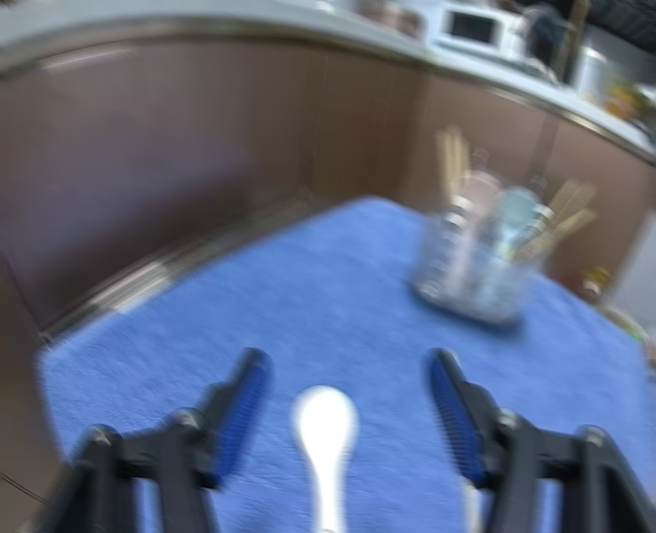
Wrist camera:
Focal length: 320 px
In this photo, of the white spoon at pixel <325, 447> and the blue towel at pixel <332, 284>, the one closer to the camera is the white spoon.
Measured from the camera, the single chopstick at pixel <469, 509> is 17.1 centimeters away.
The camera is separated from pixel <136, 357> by 25.0 centimeters.
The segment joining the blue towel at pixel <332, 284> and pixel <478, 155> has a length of 84.8 centimeters.
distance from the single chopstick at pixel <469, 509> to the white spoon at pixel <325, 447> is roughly 12.2 centimeters
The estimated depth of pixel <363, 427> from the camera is 23.2 centimeters.
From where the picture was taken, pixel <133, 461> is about 6.2 centimeters away.
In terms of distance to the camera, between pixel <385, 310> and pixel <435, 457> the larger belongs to pixel <385, 310>.
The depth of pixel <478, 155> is 93.9 centimeters.
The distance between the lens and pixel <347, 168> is 78.3 centimeters.
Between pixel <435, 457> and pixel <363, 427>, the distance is 6.5 centimeters.
